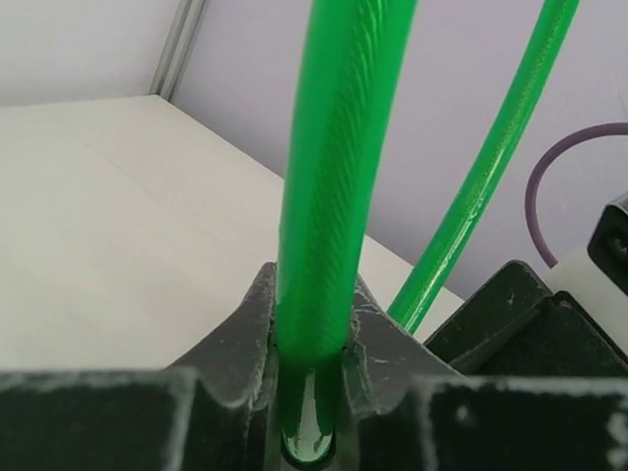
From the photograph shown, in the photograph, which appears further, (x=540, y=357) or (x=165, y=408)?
(x=540, y=357)

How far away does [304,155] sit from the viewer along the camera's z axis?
2.89 inches

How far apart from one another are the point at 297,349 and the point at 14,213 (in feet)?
1.563

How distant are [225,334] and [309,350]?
0.053 feet

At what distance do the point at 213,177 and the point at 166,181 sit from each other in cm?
7.4

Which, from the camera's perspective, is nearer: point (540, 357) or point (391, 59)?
point (391, 59)

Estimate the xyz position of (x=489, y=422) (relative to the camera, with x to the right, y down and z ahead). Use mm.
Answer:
(11, 11, 34)

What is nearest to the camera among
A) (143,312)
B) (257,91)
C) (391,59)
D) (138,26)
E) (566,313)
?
(391,59)

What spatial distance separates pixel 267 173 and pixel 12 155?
1.094 ft

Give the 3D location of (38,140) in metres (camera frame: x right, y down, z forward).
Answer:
(-0.297, -0.102, 0.597)

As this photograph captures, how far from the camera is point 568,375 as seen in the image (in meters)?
0.217

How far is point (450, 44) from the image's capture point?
69.0cm

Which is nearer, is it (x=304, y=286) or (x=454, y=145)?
(x=304, y=286)

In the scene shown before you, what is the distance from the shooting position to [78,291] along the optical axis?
44.6cm

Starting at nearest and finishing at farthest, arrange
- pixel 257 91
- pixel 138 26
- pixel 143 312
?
pixel 143 312, pixel 138 26, pixel 257 91

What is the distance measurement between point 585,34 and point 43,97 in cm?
65.8

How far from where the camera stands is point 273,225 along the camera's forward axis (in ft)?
2.210

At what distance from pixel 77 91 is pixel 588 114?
64.7 centimetres

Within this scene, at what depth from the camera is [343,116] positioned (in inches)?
2.73

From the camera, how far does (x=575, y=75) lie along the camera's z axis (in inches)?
25.37

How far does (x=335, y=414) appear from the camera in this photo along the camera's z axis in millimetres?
97

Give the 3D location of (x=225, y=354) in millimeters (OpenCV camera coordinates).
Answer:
(-13, 18, 86)

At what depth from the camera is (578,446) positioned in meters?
0.033
